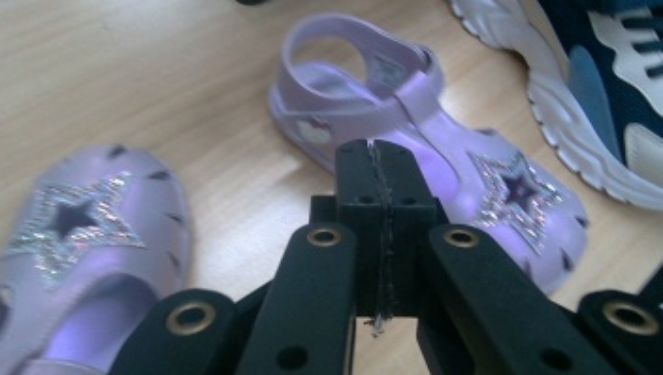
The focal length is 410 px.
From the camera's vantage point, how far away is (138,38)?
249 mm

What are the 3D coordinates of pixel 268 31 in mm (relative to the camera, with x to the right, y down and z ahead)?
(-40, -100, 261)

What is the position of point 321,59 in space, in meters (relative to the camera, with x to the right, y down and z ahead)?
(-0.006, -0.081, 0.256)

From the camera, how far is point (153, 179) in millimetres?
175

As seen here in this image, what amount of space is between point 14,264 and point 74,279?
2.4cm

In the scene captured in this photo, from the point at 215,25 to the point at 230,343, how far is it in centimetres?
24.2

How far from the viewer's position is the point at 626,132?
207 mm

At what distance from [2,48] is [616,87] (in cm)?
33.8

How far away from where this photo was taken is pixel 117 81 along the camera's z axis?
0.23 meters

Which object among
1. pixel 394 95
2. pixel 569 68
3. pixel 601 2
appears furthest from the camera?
pixel 569 68

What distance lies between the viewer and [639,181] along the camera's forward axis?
21.2 cm

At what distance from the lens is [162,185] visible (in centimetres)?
17.9

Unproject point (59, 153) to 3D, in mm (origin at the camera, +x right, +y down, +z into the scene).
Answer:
(-140, -18, 213)

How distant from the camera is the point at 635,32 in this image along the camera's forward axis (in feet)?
0.65

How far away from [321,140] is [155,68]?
12.3cm

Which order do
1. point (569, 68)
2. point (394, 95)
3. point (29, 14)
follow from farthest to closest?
point (29, 14)
point (569, 68)
point (394, 95)

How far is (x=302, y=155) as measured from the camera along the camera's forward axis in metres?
0.23

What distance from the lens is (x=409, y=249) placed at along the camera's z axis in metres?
0.09

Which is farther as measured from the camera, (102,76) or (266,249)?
(102,76)

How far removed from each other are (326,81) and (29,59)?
0.17 meters

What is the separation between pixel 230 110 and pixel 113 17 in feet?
0.33

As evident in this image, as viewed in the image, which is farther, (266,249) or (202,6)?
(202,6)
